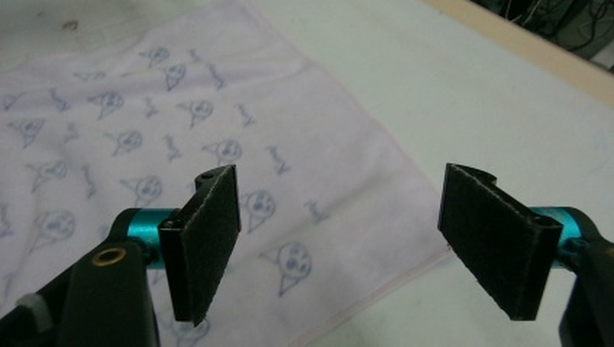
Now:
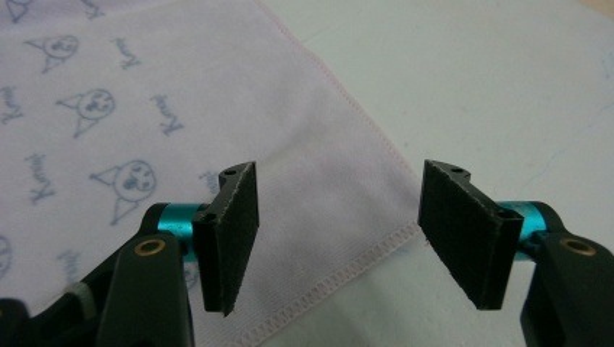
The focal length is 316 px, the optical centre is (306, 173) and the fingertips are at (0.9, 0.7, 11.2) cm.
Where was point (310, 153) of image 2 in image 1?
[381, 192]
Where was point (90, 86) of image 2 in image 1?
[223, 137]
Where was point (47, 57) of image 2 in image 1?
[192, 115]
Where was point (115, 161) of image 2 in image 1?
[245, 190]
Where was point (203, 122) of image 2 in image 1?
[304, 166]
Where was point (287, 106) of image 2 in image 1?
[362, 158]
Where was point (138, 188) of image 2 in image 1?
[262, 210]
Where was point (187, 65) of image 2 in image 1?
[289, 125]
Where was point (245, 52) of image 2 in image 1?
[329, 118]
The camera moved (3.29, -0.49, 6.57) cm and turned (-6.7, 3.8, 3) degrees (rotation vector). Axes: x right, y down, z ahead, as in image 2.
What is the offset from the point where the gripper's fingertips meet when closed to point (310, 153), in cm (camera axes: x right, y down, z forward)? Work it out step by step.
In image 1: (381, 192)
Lens distortion: small
Corrected for the turn = (381, 192) rotated by (6.7, -3.8, -3) degrees = (359, 152)
Disparity in x = 359 - 310 = 49 px
Pixels from centre = 359 - 306 = 53 px
Depth = (focal length * move right - pixels from centre * move ahead) / disparity = (316 * 3.29 - 53 * 6.57) / 49 = (1039.64 - 348.21) / 49 = 691.43 / 49 = 14.1 cm
Right of the camera = (x - centre x) * depth / focal length = (310 - 306) * 14.1 / 316 = 0.2 cm
Down from the camera = (y - centre y) * depth / focal length = (153 - 173) * 14.1 / 316 = -0.9 cm
Offset = (right, down, depth) - fingertips = (0.2, -0.9, 14.1) - (0.9, 0.7, 11.2) = (-0.7, -1.6, 2.9) cm
Between the fingers? no
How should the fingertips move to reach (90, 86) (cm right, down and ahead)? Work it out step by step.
In image 1: (223, 137)
Lens distortion: small
Corrected for the turn = (223, 137) rotated by (6.7, -3.8, -3) degrees = (195, 103)
Disparity in x = 195 - 90 = 105 px
Pixels from centre = 195 - 306 = -111 px
Depth = (focal length * move right - pixels from centre * move ahead) / disparity = (316 * 3.29 - (-111) * 6.57) / 105 = (1039.64 - (-729.27)) / 105 = 1768.91 / 105 = 16.8 cm
Right of the camera: about -11.6 cm
Down from the camera: about -4.7 cm
Offset = (right, down, depth) - fingertips = (-11.6, -4.7, 16.8) - (0.9, 0.7, 11.2) = (-12.5, -5.4, 5.6) cm
Between the fingers? no
